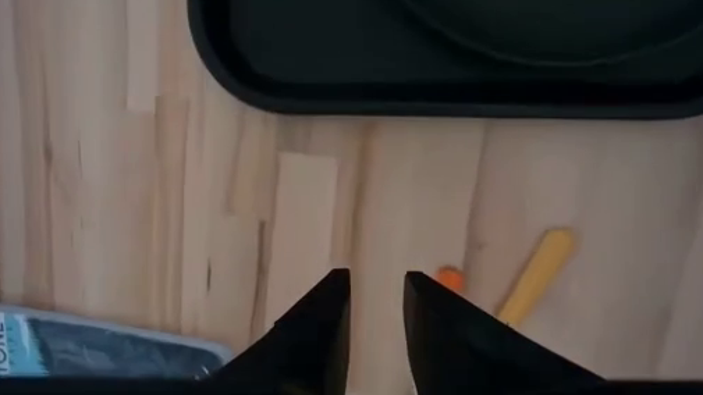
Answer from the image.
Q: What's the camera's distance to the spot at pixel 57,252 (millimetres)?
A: 352 millimetres
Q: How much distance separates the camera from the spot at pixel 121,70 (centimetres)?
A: 32.4 centimetres
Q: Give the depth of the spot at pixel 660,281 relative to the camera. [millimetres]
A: 295 millimetres
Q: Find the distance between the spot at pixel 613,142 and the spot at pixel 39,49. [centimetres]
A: 40.5 centimetres
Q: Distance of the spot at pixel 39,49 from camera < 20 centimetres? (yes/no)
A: no
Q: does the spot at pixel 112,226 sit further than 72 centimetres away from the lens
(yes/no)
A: no
